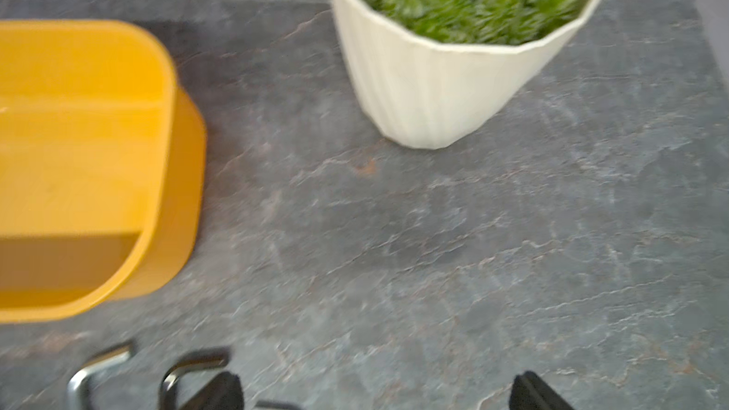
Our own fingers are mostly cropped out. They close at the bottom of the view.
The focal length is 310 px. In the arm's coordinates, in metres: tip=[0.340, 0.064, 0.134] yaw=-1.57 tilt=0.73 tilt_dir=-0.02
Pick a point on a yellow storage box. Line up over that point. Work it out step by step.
Yellow storage box: pixel (65, 134)
Where the gripper would land: (370, 345)
Gap right in the image ~ -0.236 m
Gap up in the image ~ 0.141 m
Image right, in the arm's axes = (cos(yaw), sin(yaw)) = (cos(-1.57), sin(-1.57)) = (0.001, -1.000)
Image up, in the arm's axes = (-sin(yaw), cos(yaw)) = (1.000, 0.001)
Move = gap right * image right + gap up * image up = -0.236 * (0.001, -1.000) + 0.141 * (1.000, 0.001) = (0.141, 0.236) m
Goal = tip + move = (0.340, 0.064) + (0.141, 0.236) = (0.481, 0.300) m
Length of the move = sqrt(0.141**2 + 0.236**2) = 0.275 m
Lined up before moving (within 0.02 m)? 0.275 >= 0.02, so no
